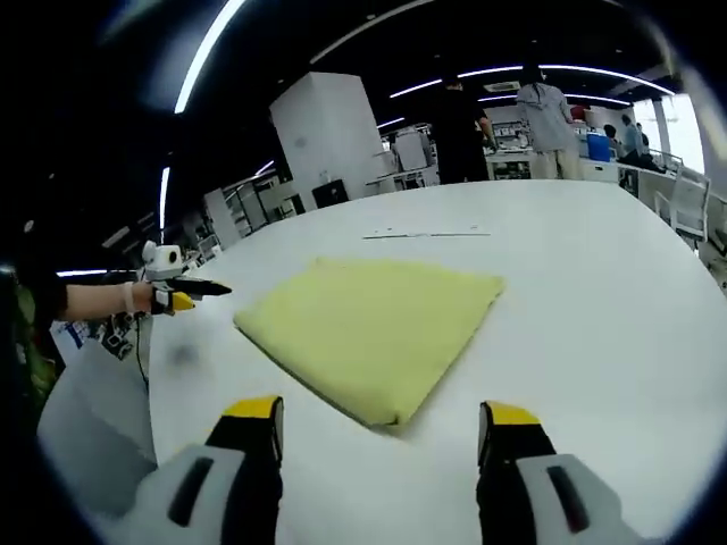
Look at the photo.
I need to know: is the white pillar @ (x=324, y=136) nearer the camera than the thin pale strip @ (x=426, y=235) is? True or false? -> false
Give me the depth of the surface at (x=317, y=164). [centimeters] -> 262.4 cm
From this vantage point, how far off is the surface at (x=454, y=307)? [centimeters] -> 23.0 cm
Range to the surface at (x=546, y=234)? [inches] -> 12.4 in
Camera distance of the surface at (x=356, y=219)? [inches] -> 30.0 in
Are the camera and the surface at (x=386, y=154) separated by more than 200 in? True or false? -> false
